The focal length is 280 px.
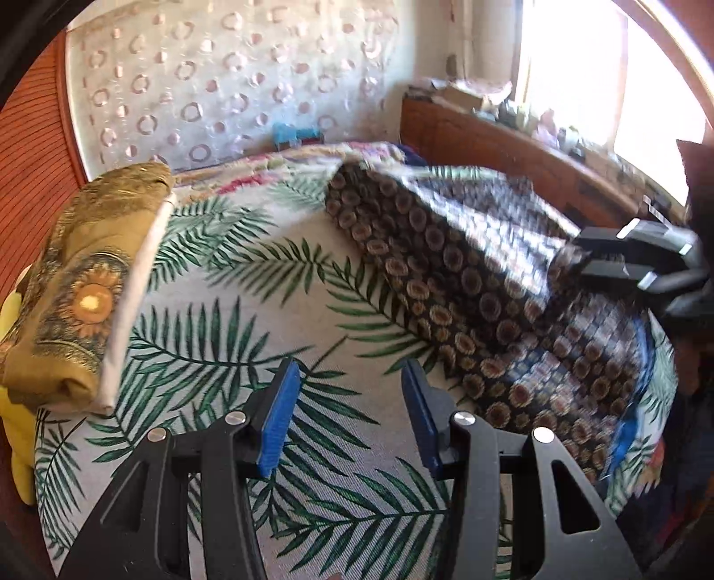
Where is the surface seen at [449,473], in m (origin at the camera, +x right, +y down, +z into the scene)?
(0.028, 0.048, 0.062)

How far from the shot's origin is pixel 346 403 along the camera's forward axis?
5.72 inches

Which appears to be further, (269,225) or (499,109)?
(499,109)

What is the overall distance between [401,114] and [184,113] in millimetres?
1610

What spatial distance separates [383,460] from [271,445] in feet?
0.25

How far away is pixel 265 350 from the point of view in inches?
6.54

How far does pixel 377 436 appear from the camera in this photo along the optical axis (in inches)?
5.25

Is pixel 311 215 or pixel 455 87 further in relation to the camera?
pixel 455 87

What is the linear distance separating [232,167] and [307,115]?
0.95m

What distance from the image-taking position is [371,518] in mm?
102

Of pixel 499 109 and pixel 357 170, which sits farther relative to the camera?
pixel 499 109

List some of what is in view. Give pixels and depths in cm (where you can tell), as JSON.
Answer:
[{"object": "dark circle-print garment", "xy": [446, 277], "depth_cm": 17.8}, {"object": "folded gold cloth", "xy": [80, 286]}, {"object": "bed", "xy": [214, 286], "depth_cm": 20.1}]

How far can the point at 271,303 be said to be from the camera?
0.19 meters

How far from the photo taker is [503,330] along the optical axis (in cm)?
14.7

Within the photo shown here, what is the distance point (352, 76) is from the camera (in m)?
1.46

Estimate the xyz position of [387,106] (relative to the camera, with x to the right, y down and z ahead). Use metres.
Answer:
(0.287, -1.488, 1.717)

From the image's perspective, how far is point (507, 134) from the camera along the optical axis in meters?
1.11

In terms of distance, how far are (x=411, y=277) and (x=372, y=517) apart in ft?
0.51
